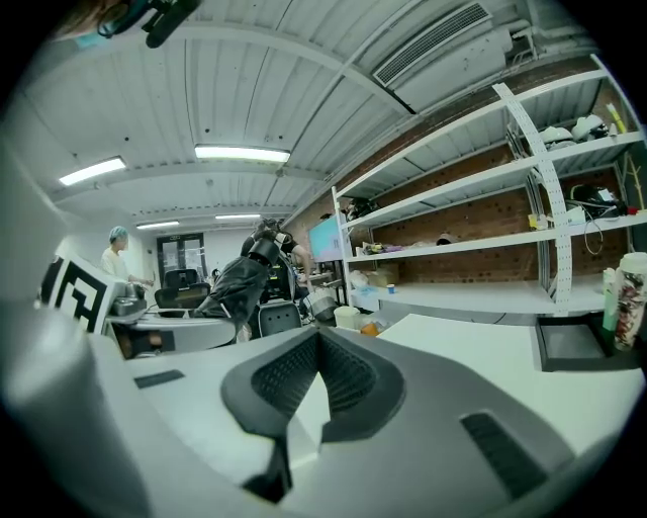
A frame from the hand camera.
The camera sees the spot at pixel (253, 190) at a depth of 328.7 cm.
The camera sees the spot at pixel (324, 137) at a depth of 197.9 cm.
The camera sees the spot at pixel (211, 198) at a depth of 311.9 cm.
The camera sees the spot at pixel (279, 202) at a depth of 430.2 cm.
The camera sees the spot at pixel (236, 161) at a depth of 213.9 cm.
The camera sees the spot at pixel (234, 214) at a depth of 372.7 cm.
